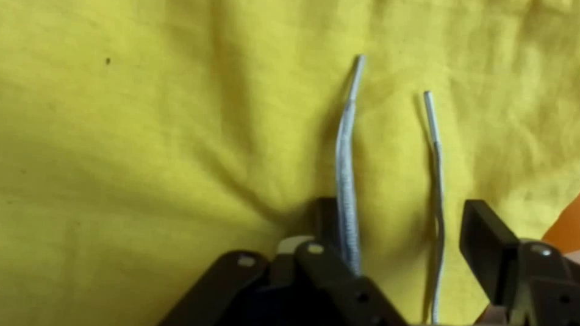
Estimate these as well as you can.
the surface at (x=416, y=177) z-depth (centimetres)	16.5
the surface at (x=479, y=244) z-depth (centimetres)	14.7
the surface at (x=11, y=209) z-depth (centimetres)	15.5
